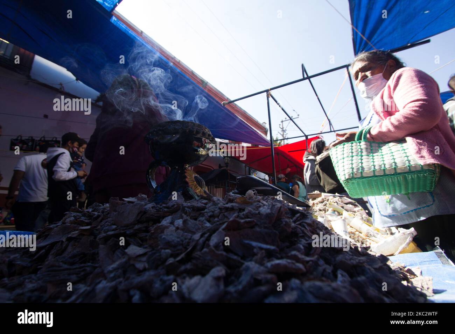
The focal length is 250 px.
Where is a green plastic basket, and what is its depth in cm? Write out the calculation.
Position in the image: (380, 168)
Edge pixels: (330, 157), (437, 178)
Apparent span = sqrt((437 - 330)**2 + (178 - 157)**2) = 109 px
Physical span ~ 38.5 cm
Depth = focal length * physical span / apparent span = 250 * 38.5 / 109 = 88.3 cm
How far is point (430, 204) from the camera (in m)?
0.901
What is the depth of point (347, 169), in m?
0.931
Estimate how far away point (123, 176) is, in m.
1.197
